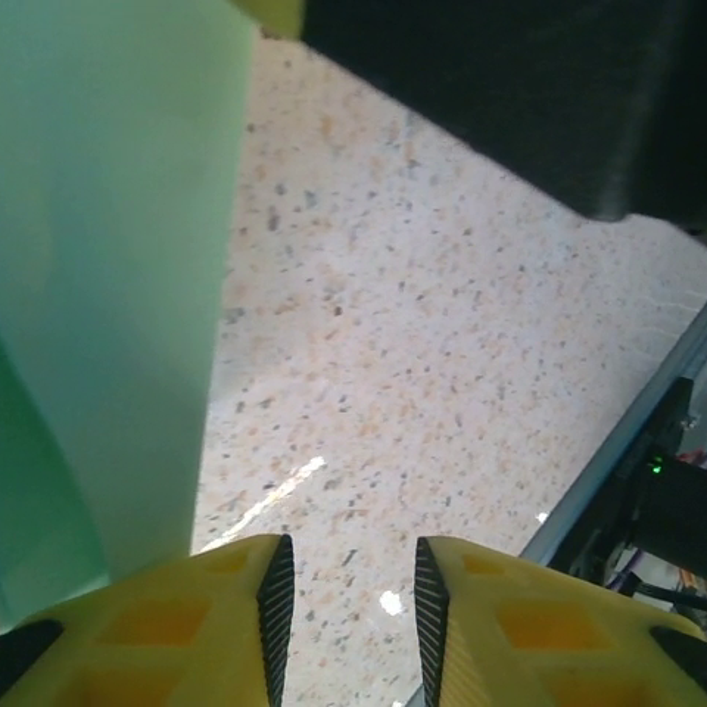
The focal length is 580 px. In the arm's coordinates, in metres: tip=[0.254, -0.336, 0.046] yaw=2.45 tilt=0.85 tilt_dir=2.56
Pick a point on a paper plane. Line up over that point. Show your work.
Paper plane: at (67, 264)
Where the gripper would land: (224, 480)
Gap right in the image ≈ -0.023 m
Gap up in the image ≈ 0.048 m
Image right, in the arm's axes = (cos(yaw), sin(yaw)) = (cos(2.45), sin(2.45)) = (-0.770, 0.638)
Image up, in the arm's axes = (-sin(yaw), cos(yaw)) = (-0.638, -0.770)
Move = gap right × image right + gap up × image up = -0.023 × (-0.770, 0.638) + 0.048 × (-0.638, -0.770) = (-0.013, -0.052) m
New position = tip + move = (0.254, -0.336) + (-0.013, -0.052) = (0.241, -0.388) m
Length of the move = √((-0.013)² + (-0.052)²) = 0.054 m
Lined up before moving (within 0.02 m)? 0.054 ≥ 0.02, so no
